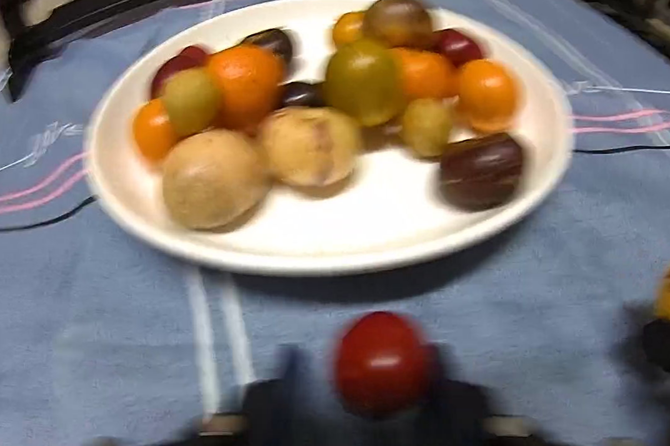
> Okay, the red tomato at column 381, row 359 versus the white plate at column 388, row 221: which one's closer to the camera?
It's the red tomato.
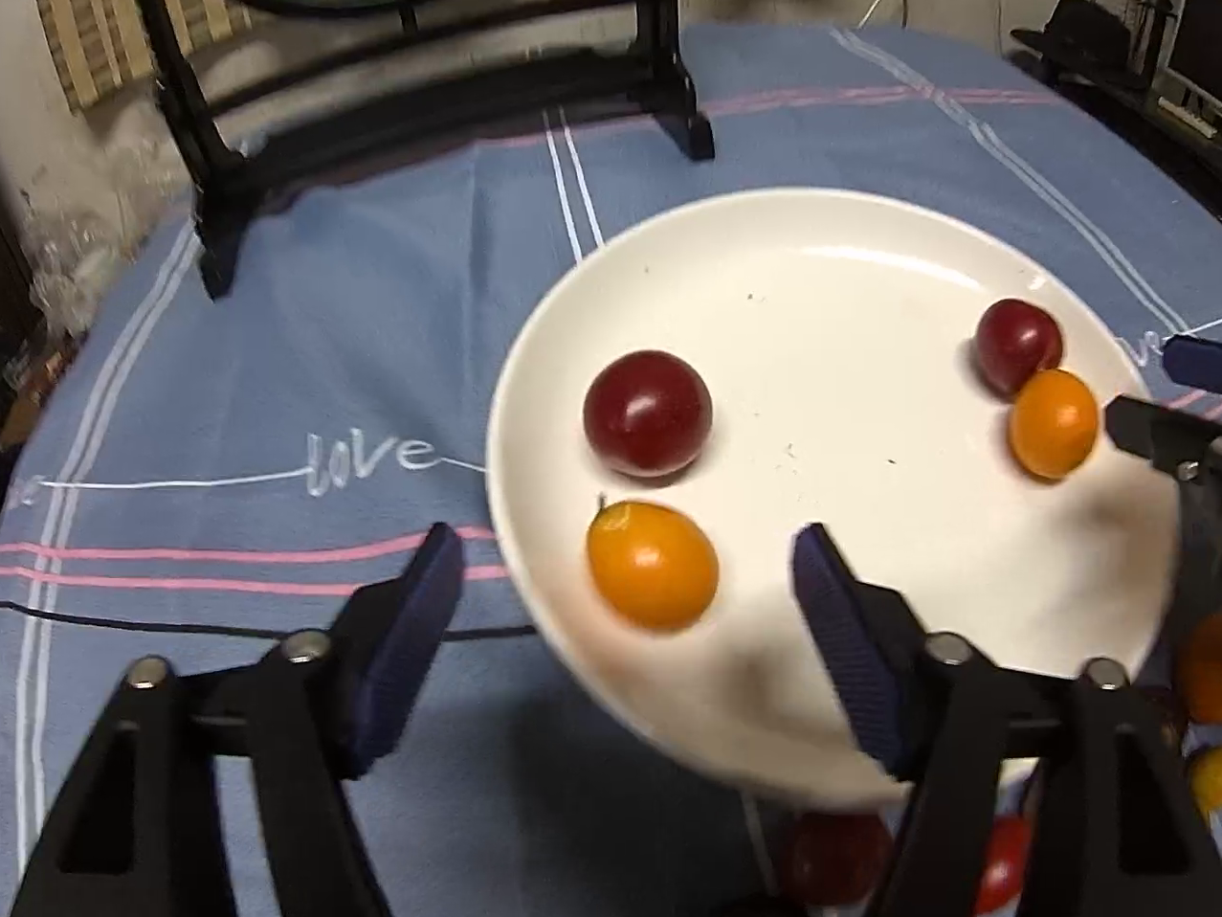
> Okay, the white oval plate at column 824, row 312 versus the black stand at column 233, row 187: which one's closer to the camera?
It's the white oval plate.
